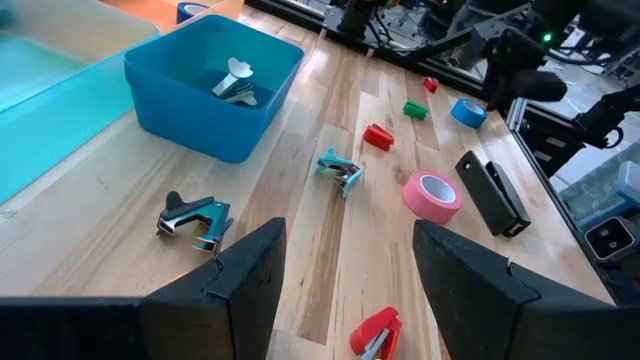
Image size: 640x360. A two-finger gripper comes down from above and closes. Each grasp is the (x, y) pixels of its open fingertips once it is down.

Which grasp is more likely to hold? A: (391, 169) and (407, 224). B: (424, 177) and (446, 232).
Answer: B

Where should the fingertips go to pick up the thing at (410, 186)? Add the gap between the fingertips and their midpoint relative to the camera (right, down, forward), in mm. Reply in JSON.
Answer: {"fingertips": [[398, 178], [460, 223]], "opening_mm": 82, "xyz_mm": [120, 20, 367]}

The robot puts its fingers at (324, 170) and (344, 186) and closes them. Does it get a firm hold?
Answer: No

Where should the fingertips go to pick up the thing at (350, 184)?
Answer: [[299, 165], [370, 181]]

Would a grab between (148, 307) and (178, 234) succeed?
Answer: No

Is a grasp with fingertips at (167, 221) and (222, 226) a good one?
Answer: No

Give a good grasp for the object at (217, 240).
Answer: [[144, 220], [242, 226]]

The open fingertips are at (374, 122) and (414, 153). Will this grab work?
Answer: No

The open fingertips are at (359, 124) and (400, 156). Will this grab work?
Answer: Yes

